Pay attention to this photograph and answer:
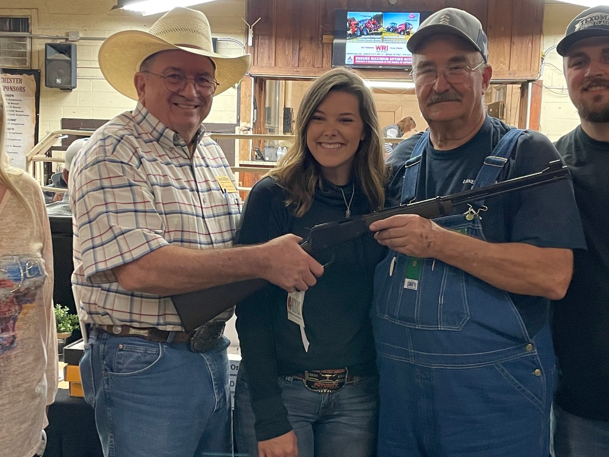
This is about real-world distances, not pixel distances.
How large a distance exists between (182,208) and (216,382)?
1.44 feet

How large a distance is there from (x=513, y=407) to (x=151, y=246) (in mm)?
891

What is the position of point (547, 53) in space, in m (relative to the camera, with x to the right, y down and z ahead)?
(2.50, -1.79, 7.55)

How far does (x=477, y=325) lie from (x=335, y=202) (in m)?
0.46

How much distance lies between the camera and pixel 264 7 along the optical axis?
303 inches

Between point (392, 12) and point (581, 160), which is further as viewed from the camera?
point (392, 12)

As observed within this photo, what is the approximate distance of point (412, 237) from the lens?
1591 millimetres

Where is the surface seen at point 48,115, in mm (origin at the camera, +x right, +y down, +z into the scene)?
(-2859, -1246, 8041)

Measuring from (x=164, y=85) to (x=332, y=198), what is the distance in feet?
1.65

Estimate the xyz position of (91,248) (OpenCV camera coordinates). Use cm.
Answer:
(-49, 5, 164)

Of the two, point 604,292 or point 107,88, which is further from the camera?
point 107,88

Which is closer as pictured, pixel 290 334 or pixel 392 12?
pixel 290 334

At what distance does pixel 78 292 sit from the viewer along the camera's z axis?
5.73 ft

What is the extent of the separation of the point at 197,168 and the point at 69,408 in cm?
88

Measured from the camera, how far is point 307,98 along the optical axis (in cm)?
177

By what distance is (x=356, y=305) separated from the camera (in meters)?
1.75

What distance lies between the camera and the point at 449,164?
175 centimetres

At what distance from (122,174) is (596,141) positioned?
1.14 m

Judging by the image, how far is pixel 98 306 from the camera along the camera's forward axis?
1686 mm

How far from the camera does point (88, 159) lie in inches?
66.3

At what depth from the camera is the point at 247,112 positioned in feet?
25.5
